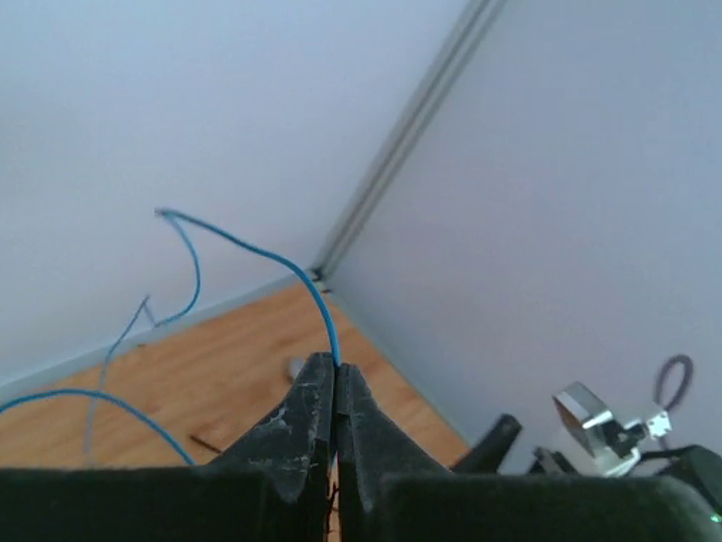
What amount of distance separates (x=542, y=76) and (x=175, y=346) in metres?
0.631

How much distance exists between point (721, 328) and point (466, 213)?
1.239 ft

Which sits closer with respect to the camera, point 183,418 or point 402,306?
point 183,418

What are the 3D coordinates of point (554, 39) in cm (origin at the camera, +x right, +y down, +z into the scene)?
(25.5, -30.6, 76.3)

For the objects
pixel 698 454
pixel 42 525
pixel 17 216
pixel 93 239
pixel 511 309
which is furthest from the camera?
pixel 511 309

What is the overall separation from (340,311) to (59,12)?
2.290ft

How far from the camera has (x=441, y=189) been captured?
2.991ft

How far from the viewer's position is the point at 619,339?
31.84 inches

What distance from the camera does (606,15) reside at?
72.1cm

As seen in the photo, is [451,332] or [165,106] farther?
[451,332]

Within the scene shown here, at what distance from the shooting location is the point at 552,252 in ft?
2.738

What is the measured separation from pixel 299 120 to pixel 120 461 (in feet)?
1.503

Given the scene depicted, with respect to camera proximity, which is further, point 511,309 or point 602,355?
point 511,309

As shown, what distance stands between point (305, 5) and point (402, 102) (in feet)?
1.065

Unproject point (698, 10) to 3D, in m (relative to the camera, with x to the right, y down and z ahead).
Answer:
(0.387, -0.298, 0.668)

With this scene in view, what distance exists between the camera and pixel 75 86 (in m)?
0.433

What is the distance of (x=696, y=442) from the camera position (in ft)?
2.566

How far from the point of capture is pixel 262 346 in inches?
33.64

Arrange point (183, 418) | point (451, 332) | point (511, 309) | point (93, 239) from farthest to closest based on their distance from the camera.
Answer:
point (451, 332) > point (511, 309) > point (183, 418) > point (93, 239)

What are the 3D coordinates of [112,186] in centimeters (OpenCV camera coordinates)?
(-24.3, -8.2, 53.8)

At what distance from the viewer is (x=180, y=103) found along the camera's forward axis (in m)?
0.530

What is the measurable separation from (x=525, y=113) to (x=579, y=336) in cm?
33.5

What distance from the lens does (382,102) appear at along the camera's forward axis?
0.815 meters
